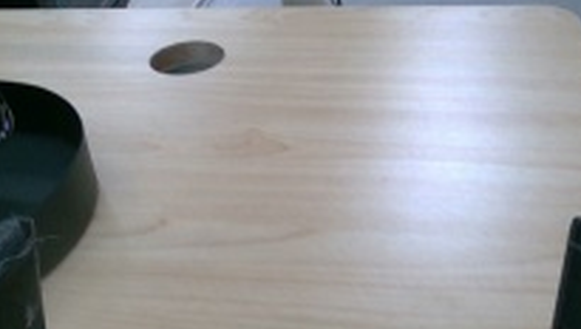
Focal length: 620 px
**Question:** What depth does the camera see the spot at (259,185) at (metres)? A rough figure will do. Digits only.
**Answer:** 0.29

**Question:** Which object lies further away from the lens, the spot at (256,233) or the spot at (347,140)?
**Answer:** spot at (347,140)

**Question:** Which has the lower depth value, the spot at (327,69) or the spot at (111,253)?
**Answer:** spot at (111,253)

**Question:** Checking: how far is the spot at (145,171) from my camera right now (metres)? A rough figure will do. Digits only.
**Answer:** 0.30

